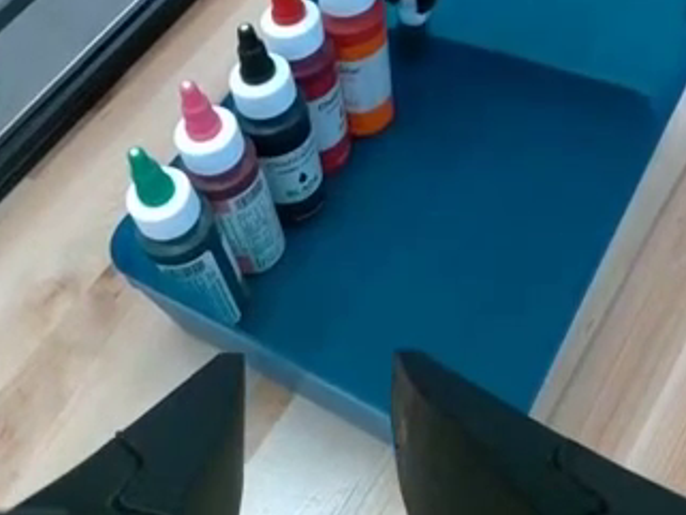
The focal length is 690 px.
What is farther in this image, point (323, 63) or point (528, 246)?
point (528, 246)

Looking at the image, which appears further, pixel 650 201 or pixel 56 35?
pixel 56 35

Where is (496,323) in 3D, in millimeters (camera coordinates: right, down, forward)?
(70, 31, 332)

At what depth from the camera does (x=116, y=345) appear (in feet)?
1.134

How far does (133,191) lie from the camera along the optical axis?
0.271m

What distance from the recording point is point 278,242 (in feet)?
1.155

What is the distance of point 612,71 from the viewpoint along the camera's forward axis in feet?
1.298

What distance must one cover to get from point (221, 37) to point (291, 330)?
0.225 m

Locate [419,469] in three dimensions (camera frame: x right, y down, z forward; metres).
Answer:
(0.010, 0.027, 0.091)

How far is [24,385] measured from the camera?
0.338m

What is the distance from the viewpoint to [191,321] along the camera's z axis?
1.026 feet

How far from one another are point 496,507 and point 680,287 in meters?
0.297

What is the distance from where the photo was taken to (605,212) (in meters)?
0.357

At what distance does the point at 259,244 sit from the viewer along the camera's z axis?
13.16 inches

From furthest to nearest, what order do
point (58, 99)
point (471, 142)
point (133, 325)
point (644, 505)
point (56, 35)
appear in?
1. point (56, 35)
2. point (58, 99)
3. point (471, 142)
4. point (133, 325)
5. point (644, 505)

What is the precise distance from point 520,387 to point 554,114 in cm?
16.0

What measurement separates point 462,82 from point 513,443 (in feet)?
1.191

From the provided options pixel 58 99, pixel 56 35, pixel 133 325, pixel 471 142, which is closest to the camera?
pixel 133 325

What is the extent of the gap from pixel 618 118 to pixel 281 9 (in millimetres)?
195

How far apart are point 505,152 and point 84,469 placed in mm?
346

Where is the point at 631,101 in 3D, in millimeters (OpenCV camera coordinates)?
(153, -84, 392)

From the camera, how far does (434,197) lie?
1.222ft
